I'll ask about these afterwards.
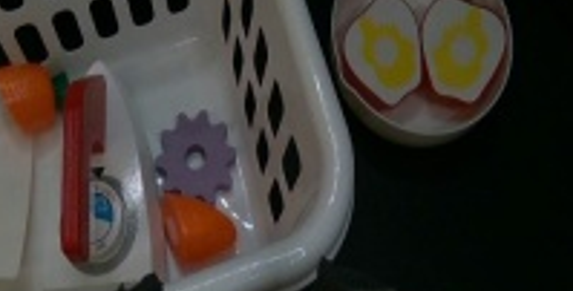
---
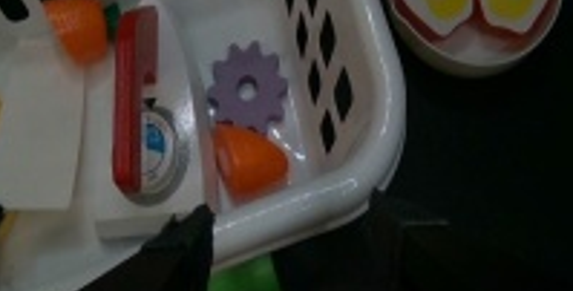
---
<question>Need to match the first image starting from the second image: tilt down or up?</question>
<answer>Up</answer>
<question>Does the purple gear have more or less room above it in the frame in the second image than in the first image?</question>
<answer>Less</answer>
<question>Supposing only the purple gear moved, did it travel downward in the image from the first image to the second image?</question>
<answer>No</answer>
